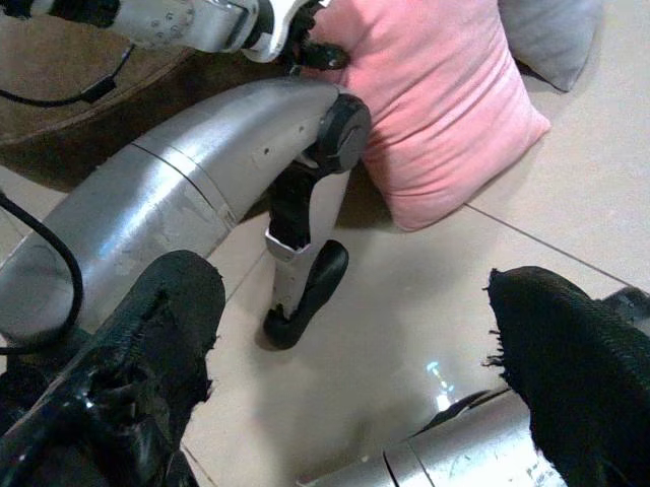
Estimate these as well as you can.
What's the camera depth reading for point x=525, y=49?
Around 63.6 centimeters.
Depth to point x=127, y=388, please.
Around 6.2 centimeters.
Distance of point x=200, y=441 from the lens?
Around 65.2 centimeters.
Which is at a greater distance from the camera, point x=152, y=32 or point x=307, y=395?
Point x=307, y=395.
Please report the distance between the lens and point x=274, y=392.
Around 64.7 centimeters.
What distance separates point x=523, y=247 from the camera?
Around 60.2 centimeters.
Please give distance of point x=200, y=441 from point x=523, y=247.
Around 58.0 centimeters.
